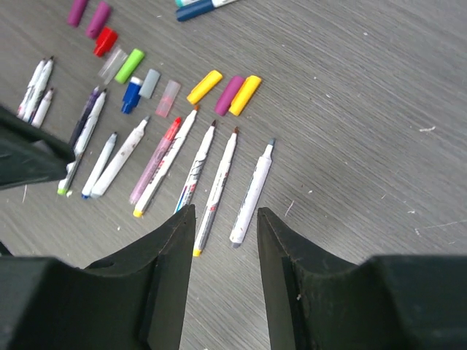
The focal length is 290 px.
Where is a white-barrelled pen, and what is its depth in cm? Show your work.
Pixel: (98, 169)
Edge pixels: (83, 198), (116, 132)
Apparent size = √((116 - 83)² + (198 - 132)²) = 74 px
True size ≈ 8.4 cm
Distance = focal length · true size / apparent size = 290 · 8.4 / 74 = 32.9 cm
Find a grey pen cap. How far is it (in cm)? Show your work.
Pixel: (153, 76)
Edge pixels: (143, 97), (155, 70)
Apparent size = √((155 - 143)² + (97 - 70)²) = 30 px
True size ≈ 3.1 cm
Distance = focal length · true size / apparent size = 290 · 3.1 / 30 = 30.0 cm
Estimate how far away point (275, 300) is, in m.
0.089
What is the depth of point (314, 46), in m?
0.271
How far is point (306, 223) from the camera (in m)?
0.269
